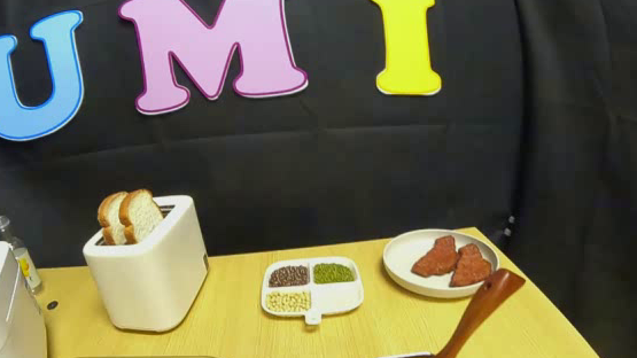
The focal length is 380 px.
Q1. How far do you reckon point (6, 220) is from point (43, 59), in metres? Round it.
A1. Between point (6, 220) and point (43, 59), the distance is 0.40 m.

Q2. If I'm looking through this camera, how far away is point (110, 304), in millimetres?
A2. From where the picture was taken, point (110, 304) is about 444 mm away.

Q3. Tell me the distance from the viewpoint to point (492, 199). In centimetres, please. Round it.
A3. Point (492, 199) has a depth from the camera of 94 cm.

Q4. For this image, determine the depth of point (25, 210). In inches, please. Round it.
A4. The range from the camera to point (25, 210) is 26 in.

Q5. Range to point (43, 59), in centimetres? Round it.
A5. In this image, the depth of point (43, 59) is roughly 59 cm.

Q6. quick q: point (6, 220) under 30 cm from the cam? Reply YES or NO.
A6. NO

